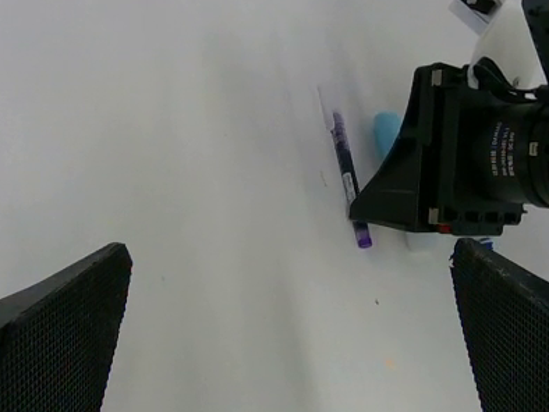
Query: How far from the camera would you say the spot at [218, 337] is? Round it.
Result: 32 centimetres.
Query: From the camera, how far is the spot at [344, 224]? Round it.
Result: 40 centimetres.
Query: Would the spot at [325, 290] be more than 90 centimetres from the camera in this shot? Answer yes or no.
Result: No.
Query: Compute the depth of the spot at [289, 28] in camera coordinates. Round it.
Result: 46 centimetres.
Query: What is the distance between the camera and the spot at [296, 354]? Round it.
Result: 34 centimetres.
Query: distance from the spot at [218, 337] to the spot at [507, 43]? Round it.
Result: 24 centimetres.
